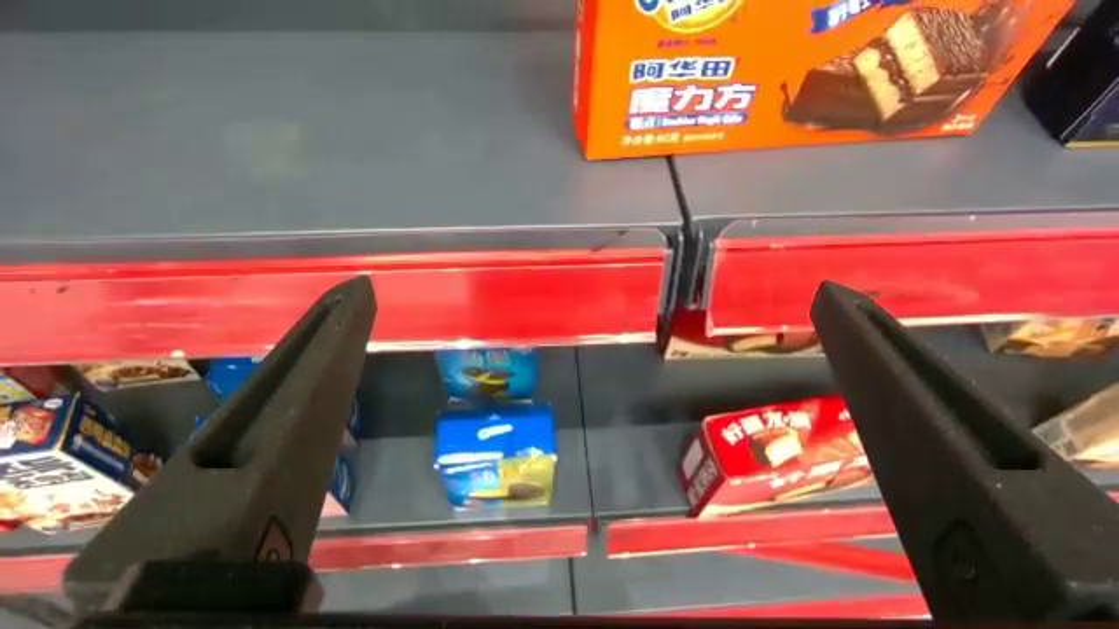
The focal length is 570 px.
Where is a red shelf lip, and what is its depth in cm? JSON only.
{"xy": [390, 551], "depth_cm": 56.4}
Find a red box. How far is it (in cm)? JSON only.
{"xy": [775, 453], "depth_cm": 49.5}
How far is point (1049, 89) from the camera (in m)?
0.262
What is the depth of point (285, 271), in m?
0.212
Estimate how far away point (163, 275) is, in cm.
20.9
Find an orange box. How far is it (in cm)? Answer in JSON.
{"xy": [712, 76], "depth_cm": 21.6}
